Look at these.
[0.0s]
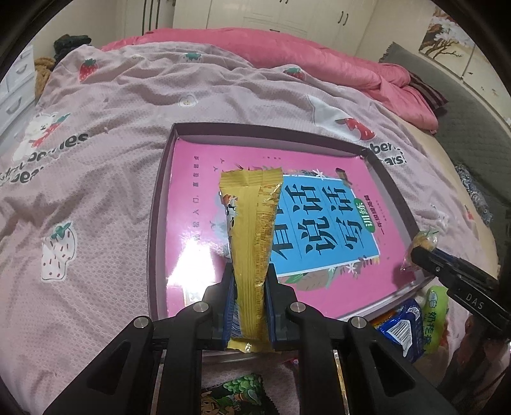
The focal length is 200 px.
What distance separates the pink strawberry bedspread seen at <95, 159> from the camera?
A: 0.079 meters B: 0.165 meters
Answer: B
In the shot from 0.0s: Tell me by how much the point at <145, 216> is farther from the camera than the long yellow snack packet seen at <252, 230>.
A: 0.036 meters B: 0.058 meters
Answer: B
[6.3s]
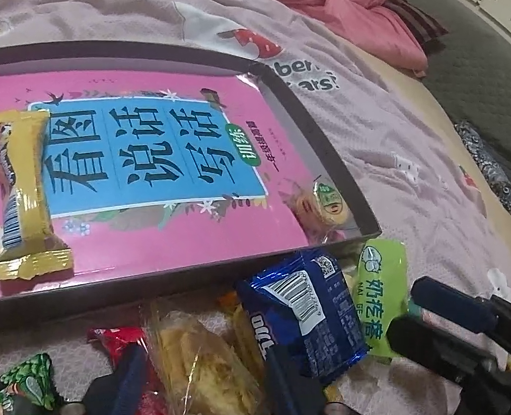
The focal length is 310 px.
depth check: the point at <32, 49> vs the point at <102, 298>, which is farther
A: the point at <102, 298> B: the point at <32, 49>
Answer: B
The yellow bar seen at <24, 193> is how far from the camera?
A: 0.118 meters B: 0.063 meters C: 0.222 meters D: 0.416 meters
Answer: A
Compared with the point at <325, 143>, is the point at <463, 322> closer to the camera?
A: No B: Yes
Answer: B
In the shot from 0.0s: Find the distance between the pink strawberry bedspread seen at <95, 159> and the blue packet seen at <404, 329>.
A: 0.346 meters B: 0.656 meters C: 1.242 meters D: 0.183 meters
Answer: A
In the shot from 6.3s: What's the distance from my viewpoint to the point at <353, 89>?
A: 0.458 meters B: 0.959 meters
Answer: A
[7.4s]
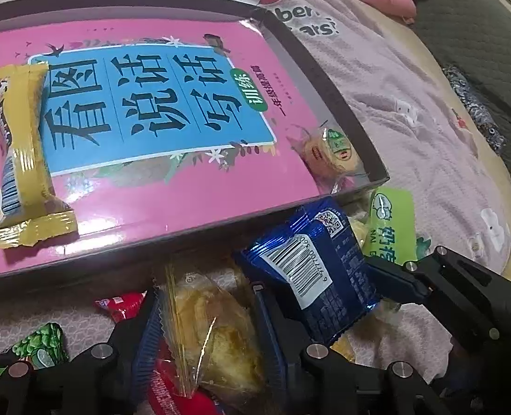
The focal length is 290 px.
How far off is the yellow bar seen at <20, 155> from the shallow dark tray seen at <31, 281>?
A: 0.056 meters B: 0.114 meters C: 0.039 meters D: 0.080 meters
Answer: A
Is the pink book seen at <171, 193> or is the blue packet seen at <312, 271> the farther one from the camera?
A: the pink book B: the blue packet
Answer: A
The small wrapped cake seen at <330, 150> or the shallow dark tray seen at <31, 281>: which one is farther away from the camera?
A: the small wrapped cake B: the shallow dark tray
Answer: A
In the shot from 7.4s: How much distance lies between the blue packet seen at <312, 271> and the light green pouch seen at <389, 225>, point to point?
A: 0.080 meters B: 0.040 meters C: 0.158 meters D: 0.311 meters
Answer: A
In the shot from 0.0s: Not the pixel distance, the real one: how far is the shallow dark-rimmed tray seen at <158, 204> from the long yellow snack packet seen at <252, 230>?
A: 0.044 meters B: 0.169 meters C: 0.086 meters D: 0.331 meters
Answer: C
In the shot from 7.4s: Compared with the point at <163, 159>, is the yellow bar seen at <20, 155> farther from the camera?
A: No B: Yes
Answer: A
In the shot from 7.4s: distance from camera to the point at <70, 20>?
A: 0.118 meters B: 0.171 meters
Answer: B
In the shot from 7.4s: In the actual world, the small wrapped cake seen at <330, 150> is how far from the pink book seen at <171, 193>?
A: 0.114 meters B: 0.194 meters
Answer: A
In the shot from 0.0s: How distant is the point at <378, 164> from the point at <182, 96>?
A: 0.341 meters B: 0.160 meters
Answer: A
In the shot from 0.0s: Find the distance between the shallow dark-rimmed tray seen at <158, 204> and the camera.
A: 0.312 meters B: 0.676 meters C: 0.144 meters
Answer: C
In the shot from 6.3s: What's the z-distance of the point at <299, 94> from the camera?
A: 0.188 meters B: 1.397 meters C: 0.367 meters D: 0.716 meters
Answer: C
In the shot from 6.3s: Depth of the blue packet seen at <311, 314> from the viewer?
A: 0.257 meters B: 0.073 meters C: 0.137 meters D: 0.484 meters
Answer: C
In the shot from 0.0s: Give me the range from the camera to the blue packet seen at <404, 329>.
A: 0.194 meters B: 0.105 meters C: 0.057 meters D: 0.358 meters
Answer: B
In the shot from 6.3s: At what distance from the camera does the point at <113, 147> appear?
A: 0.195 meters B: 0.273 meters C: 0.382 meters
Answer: A
